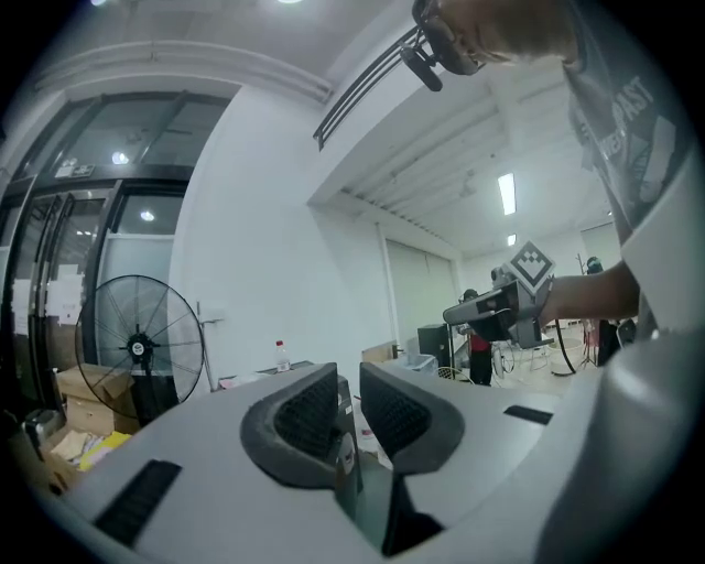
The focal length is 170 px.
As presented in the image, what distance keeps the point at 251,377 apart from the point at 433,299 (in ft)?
11.80

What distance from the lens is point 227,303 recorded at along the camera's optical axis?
1.07 metres

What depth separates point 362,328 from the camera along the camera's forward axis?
6.072 ft

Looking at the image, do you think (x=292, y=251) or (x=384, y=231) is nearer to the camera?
(x=292, y=251)

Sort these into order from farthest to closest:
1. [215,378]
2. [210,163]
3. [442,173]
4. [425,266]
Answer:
[425,266], [442,173], [210,163], [215,378]

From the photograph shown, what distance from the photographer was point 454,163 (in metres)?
1.42

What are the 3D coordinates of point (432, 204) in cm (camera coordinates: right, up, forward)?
(127.2, 119.3, 225.4)

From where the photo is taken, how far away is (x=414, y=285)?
9.763ft

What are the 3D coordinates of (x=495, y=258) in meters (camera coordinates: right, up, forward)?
(4.298, 0.707, 3.955)

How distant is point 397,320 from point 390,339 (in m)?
0.29

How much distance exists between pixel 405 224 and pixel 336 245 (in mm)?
1634

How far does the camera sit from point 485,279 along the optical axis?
13.783 ft

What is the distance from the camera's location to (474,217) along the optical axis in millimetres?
2543

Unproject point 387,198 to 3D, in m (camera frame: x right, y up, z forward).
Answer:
(0.532, 1.168, 2.153)

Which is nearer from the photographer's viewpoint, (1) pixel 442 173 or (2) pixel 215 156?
(2) pixel 215 156

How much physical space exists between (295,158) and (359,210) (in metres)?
1.04

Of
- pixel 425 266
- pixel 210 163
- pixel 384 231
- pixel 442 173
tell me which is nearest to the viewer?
pixel 210 163

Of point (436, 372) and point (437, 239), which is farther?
point (437, 239)

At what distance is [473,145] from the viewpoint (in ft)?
3.76

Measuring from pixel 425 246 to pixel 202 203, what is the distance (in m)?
3.67

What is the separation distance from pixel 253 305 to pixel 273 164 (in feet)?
4.89

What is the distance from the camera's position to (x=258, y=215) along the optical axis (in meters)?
1.33

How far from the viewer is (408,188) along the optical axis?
193.6cm
